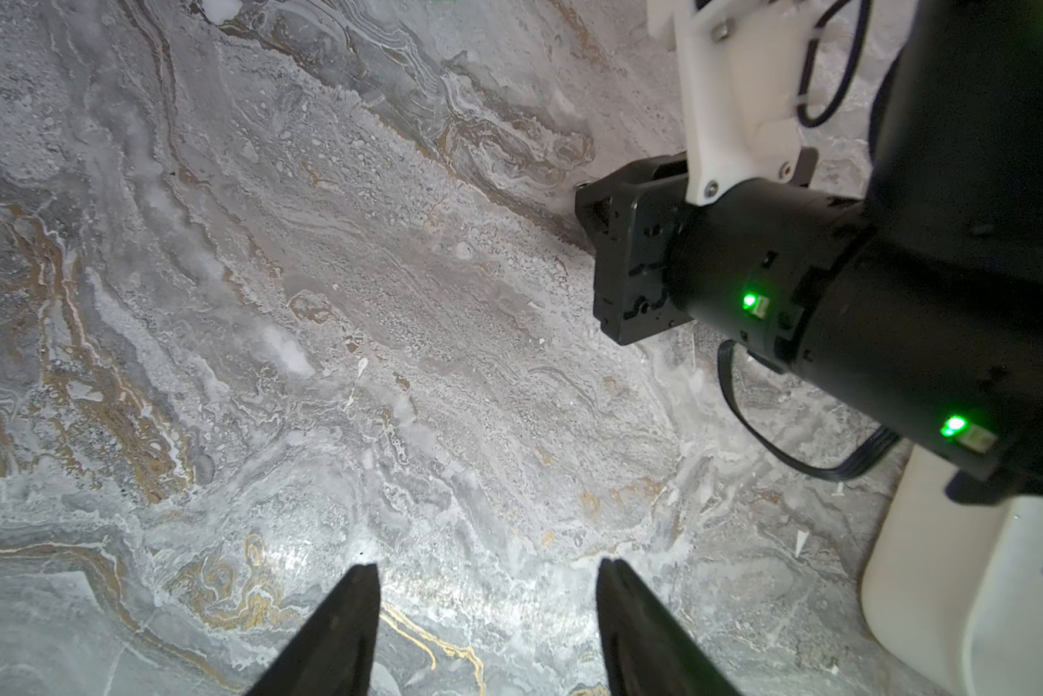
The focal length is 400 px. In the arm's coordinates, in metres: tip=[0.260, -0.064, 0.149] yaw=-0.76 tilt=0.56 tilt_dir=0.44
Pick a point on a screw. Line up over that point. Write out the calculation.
Screw: pixel (722, 29)
Spot straight below the gripper: (435, 455)
Offset right in the picture ≈ 0.080 m
Offset up in the picture ≈ 0.149 m
Picture right, in the arm's axes = (cos(yaw), sin(yaw)) = (cos(-0.76), sin(-0.76)) = (0.725, -0.689)
Picture up, in the arm's axes = (-sin(yaw), cos(yaw)) = (0.689, 0.725)
Move = offset right × picture right + offset up × picture up = 0.080 × (0.725, -0.689) + 0.149 × (0.689, 0.725) = (0.161, 0.053) m
Goal = tip + move = (0.260, -0.064) + (0.161, 0.053) = (0.421, -0.011) m
Length of the move = √(0.161² + 0.053²) = 0.169 m
Lined up already (within 0.02 m)? 0.169 ≥ 0.02, so no
